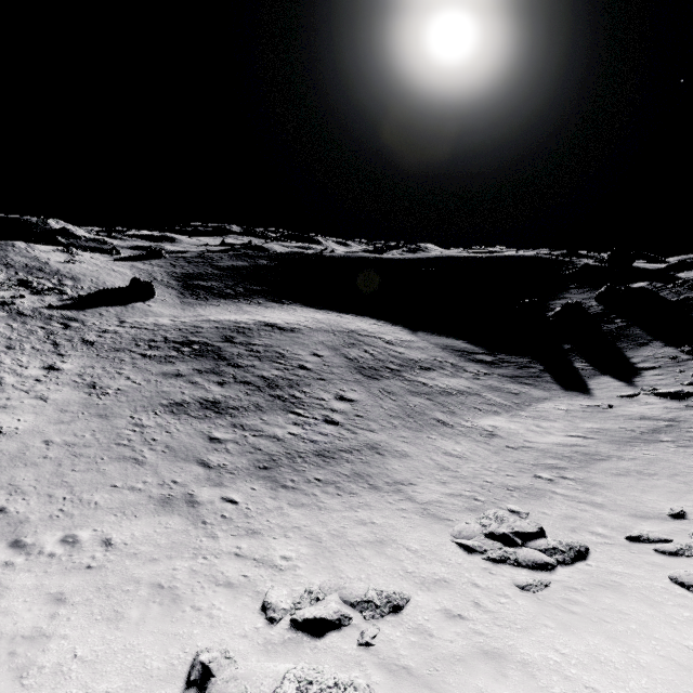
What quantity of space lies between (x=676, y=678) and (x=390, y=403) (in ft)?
55.7

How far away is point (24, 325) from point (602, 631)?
41027 mm

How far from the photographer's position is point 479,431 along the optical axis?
65.3 ft

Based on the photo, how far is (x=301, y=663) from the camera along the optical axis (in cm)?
684

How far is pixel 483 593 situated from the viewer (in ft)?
28.7

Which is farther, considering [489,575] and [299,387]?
[299,387]

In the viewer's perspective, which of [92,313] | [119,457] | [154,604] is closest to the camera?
[154,604]

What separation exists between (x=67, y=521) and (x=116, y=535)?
6.05ft

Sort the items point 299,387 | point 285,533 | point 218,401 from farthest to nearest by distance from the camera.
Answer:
point 299,387 → point 218,401 → point 285,533

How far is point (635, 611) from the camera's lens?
771 centimetres

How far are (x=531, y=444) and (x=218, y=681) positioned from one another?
1713 cm

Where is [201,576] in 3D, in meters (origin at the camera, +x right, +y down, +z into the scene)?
(-3.79, 6.04, 9.09)

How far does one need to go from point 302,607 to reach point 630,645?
674 centimetres

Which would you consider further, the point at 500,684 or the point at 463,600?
the point at 463,600

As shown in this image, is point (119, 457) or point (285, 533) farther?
point (119, 457)

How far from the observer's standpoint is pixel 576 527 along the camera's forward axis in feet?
37.5

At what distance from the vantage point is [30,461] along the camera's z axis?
13.8 m

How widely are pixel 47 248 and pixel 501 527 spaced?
65.7 meters

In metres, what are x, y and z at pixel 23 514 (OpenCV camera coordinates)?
(-10.28, 5.35, 11.02)

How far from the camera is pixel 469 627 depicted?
773 cm

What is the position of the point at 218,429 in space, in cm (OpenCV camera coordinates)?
(-665, 430, 1797)

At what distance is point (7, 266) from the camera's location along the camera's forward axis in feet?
131

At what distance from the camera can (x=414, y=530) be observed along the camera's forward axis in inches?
451
